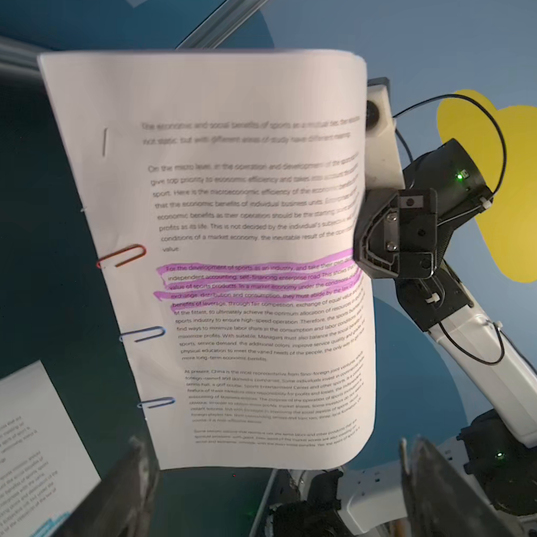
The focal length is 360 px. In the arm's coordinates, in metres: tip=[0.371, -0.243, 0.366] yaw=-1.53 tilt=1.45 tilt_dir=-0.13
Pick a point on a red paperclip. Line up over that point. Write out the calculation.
Red paperclip: at (122, 257)
Where the gripper would land: left of the image
Offset right in the image ≈ -0.022 m (as if seen from straight overhead; perspective puts the point's pixel right of the landing spot)
Offset up in the image ≈ 0.121 m
Image right, in the arm's axes = (cos(yaw), sin(yaw)) = (cos(-1.53), sin(-1.53)) = (0.041, -0.999)
Image up, in the arm's axes = (-sin(yaw), cos(yaw)) = (0.999, 0.041)
Move = offset right × image right + offset up × image up = -0.022 × (0.041, -0.999) + 0.121 × (0.999, 0.041) = (0.120, 0.027) m
New position = tip + move = (0.371, -0.243) + (0.120, 0.027) = (0.491, -0.216) m
Distance to move = √(0.120² + 0.027²) = 0.123 m
Lined up already (within 0.02 m)? 0.123 ≥ 0.02, so no
